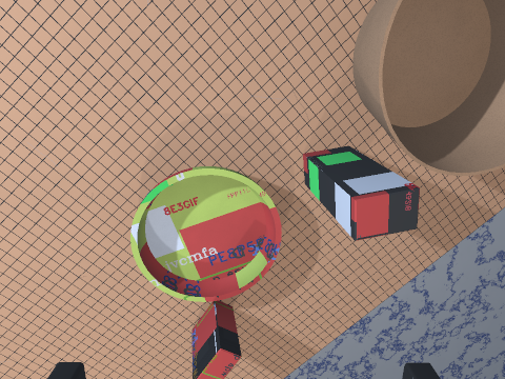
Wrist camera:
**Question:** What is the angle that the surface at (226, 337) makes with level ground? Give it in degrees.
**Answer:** approximately 90 deg

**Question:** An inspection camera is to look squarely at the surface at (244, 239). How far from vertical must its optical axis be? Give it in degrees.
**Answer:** approximately 0 deg

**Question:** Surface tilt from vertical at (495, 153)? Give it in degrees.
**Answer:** approximately 13 deg

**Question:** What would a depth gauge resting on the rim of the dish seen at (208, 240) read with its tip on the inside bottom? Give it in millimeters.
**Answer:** approximately 17 millimeters

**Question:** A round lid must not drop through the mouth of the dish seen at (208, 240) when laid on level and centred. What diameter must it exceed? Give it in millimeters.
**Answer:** approximately 107 millimeters

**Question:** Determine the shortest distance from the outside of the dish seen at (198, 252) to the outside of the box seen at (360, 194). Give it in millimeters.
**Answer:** approximately 30 millimeters

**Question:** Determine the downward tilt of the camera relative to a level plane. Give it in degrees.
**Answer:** approximately 67 deg

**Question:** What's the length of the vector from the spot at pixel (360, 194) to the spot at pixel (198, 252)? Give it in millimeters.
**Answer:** approximately 151 millimeters

